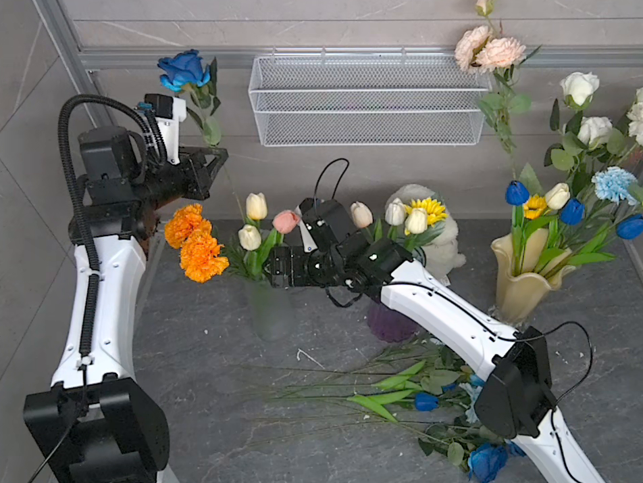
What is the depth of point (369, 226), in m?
0.850
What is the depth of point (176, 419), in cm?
90.9
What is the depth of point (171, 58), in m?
0.685
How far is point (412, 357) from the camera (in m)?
0.977
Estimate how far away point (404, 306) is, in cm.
65.6
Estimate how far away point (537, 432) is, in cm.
62.0
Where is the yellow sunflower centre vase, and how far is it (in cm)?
(436, 212), 85.1 cm
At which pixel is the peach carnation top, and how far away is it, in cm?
(475, 48), 82.2 cm
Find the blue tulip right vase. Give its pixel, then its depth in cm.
(633, 227), 75.1 cm
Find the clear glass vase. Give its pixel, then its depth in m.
(274, 311), 1.044 m
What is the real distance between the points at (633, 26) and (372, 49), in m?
0.483
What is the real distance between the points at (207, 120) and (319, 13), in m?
0.320
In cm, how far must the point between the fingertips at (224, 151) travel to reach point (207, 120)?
5.7
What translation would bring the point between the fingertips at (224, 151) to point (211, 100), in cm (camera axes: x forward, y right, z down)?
-5.2, -0.5, -6.3
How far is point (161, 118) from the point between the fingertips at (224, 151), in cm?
12.8
